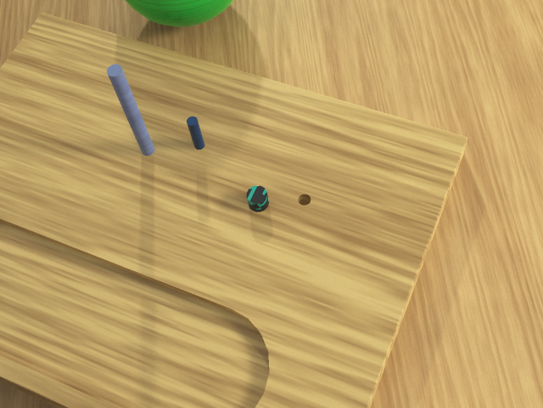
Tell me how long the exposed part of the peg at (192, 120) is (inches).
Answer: About 0.7 inches
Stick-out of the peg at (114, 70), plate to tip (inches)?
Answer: About 2.1 inches
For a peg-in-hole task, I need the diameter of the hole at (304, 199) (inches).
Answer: About 0.2 inches
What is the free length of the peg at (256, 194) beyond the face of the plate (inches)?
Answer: About 0.3 inches
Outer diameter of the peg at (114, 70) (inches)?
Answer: About 0.2 inches
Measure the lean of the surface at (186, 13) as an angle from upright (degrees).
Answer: About 11 degrees
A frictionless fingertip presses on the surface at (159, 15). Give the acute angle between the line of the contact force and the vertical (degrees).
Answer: About 77 degrees
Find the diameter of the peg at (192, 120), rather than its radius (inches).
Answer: About 0.2 inches
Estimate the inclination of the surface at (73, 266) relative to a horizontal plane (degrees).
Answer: About 0 degrees
